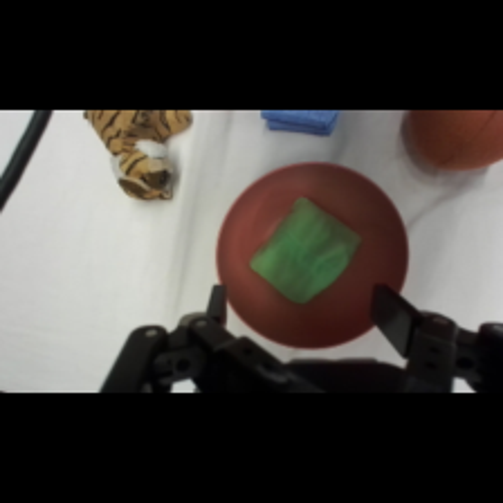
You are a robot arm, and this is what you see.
What's the straight distance from the round red-orange fruit toy at (454, 138) over to the green triangle at (306, 250) in mm? Reply in plain English.
161 mm

How wide does the hand have to open to take the green triangle at (306, 250) in mm? Reply in plain English.
I'd say 83 mm.

What distance separates the striped tiger toy at (138, 149) from the pink bowl at (245, 230) in mm? Reply in plain English.
My estimate is 135 mm.

